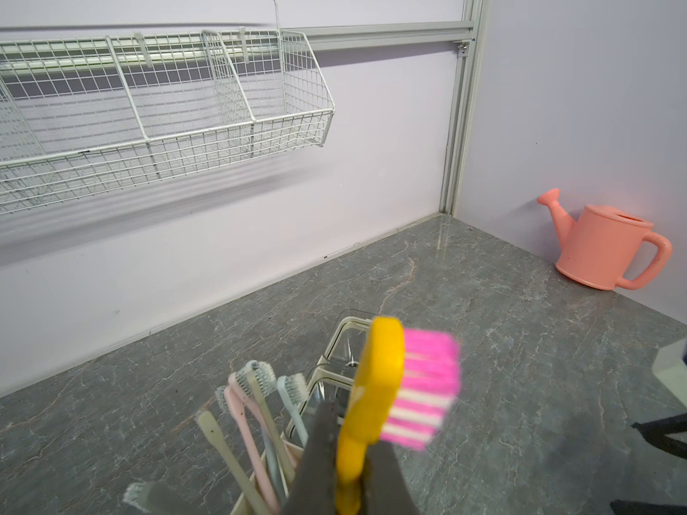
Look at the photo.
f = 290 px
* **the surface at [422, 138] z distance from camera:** 704 millimeters
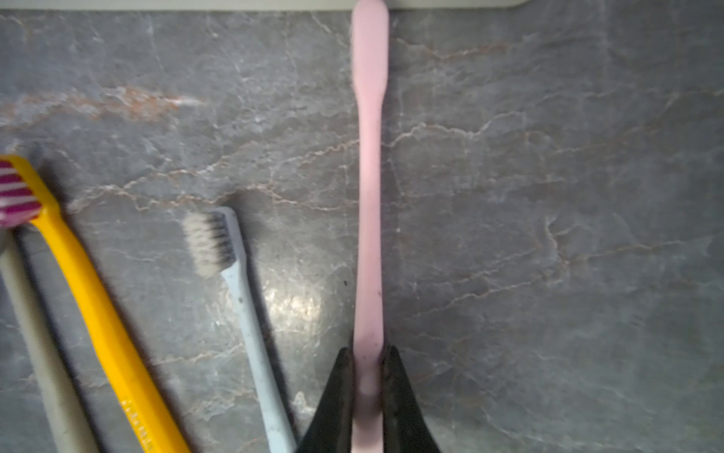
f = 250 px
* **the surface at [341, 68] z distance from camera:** 83 millimeters
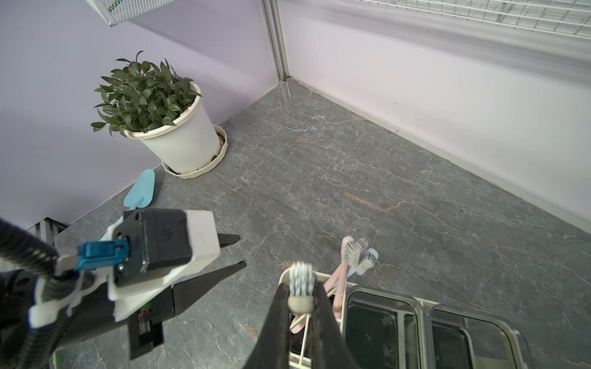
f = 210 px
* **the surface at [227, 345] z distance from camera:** 300 millimeters
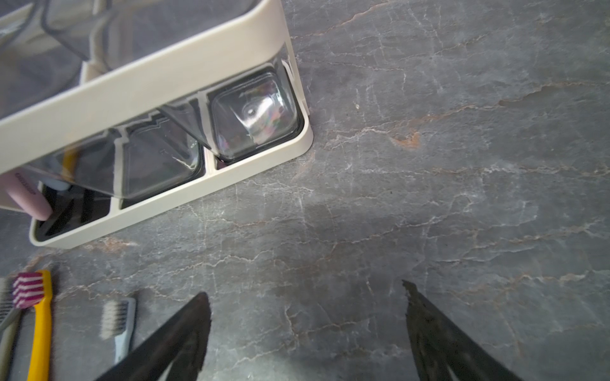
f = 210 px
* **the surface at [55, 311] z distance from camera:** 162 millimeters
